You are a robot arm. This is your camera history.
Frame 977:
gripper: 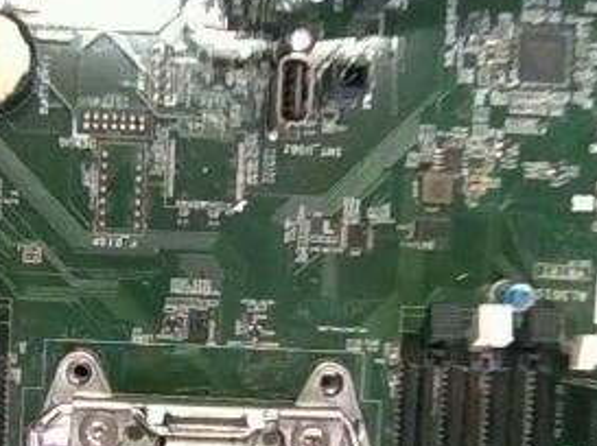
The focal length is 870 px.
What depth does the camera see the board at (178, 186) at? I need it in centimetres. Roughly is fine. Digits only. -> 19
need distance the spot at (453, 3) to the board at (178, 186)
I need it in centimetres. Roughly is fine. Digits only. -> 7
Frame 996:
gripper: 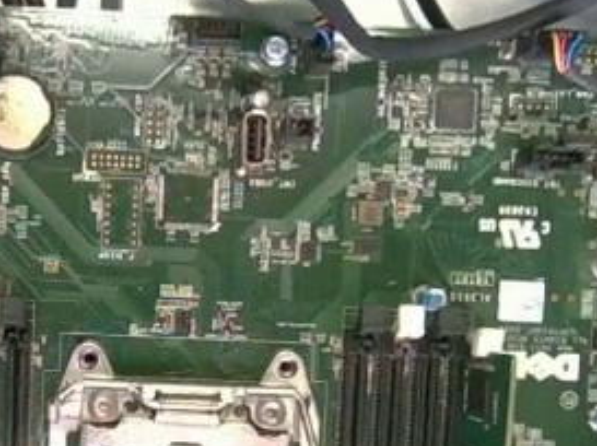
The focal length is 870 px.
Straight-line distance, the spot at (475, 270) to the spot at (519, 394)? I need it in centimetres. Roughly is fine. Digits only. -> 4
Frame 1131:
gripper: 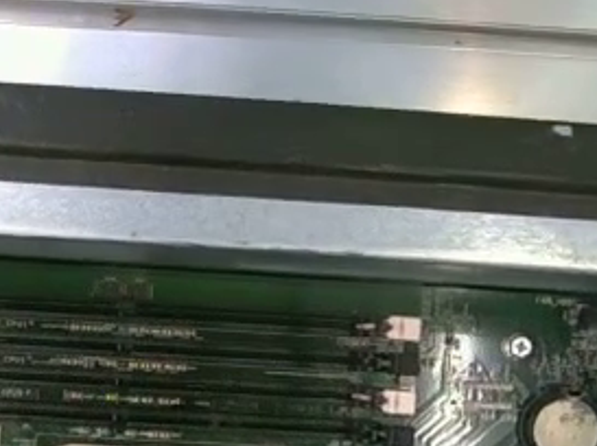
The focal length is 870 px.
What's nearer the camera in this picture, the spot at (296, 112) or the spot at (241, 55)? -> spot at (296, 112)
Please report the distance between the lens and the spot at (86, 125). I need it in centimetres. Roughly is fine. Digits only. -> 11
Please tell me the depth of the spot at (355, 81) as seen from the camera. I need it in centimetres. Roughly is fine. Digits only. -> 30
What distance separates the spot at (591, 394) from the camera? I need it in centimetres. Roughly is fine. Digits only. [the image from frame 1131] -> 28
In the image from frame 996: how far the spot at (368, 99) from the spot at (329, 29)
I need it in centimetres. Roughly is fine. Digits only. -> 3
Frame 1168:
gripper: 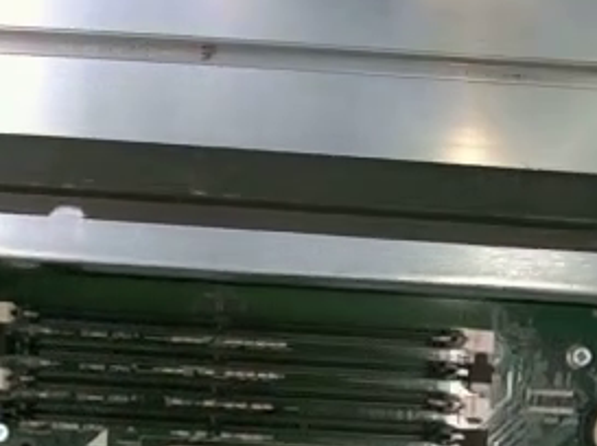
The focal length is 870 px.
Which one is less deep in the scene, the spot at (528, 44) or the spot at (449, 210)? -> spot at (449, 210)
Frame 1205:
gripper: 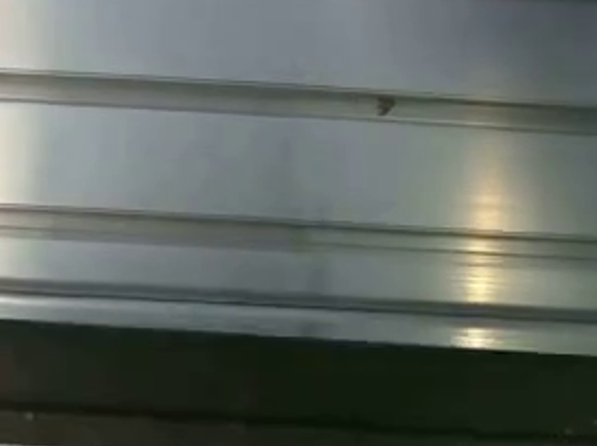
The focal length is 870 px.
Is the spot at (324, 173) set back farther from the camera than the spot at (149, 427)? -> Yep
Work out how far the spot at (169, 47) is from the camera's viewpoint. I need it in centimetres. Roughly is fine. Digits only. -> 27
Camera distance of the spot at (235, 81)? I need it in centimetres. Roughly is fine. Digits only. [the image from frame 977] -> 20
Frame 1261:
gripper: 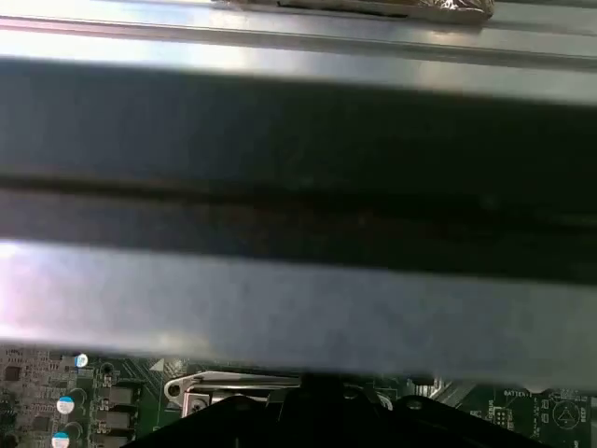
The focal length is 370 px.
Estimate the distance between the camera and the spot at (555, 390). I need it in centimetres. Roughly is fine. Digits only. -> 17
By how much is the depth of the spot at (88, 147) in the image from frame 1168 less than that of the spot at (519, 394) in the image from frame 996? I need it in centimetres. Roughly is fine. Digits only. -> 13
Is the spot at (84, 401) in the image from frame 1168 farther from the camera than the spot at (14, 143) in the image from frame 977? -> Yep
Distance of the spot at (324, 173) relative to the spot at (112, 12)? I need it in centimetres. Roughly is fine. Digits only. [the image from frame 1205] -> 8
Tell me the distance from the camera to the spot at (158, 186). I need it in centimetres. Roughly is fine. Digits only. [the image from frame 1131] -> 11
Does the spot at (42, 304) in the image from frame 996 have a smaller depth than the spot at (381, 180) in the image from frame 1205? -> Yep
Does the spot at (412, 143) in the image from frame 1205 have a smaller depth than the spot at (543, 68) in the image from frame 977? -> Nope
